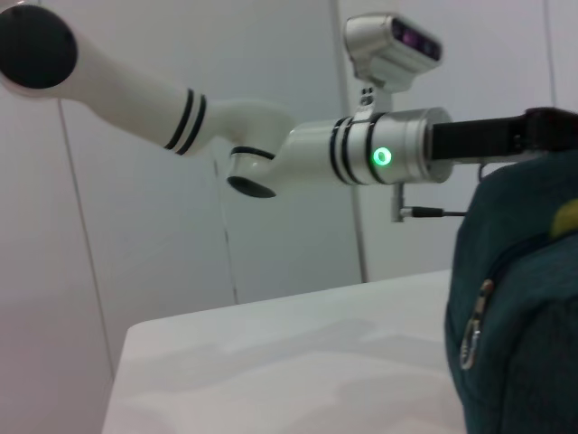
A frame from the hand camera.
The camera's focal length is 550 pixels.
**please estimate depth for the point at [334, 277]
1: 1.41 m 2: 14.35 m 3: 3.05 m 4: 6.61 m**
1

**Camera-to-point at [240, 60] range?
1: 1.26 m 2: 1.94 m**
1

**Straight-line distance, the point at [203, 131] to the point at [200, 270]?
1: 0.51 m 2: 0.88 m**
2

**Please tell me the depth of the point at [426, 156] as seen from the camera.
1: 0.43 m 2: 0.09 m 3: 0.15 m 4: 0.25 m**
1

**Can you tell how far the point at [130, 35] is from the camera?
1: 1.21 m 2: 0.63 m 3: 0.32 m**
1

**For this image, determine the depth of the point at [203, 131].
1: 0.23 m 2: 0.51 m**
2

